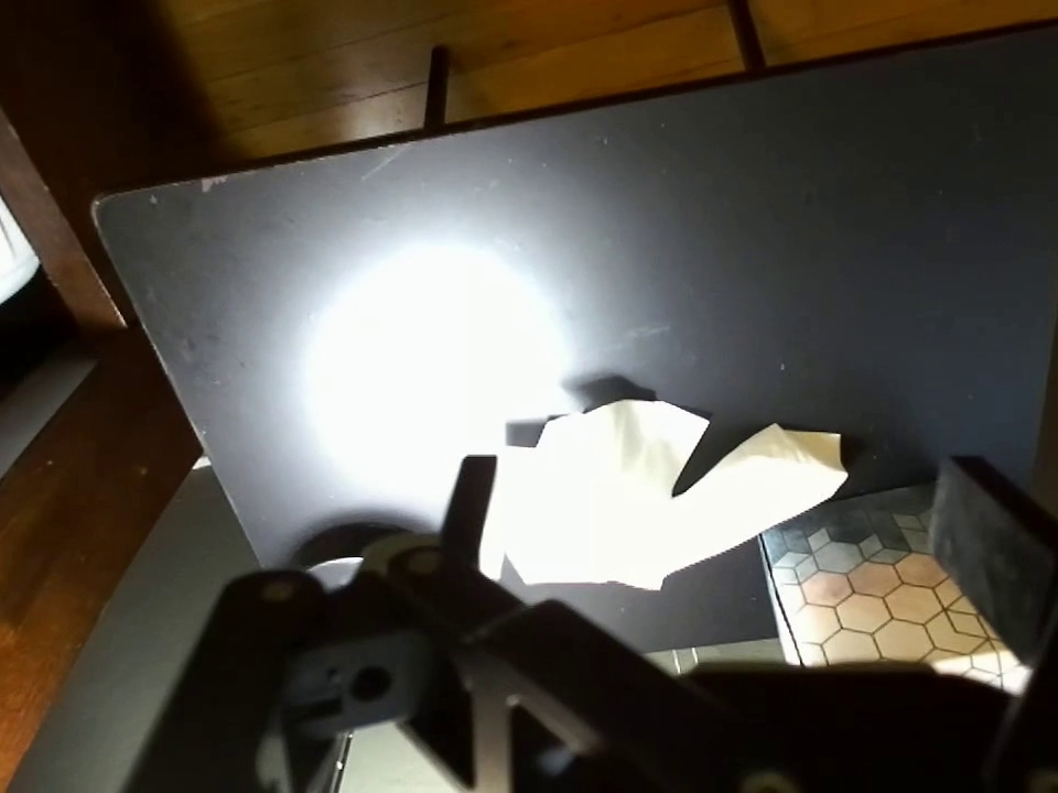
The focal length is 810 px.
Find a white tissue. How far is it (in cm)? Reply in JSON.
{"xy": [591, 524], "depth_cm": 49.9}
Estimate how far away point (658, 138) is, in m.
0.376
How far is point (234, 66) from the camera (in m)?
0.984
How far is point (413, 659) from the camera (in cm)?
11.3
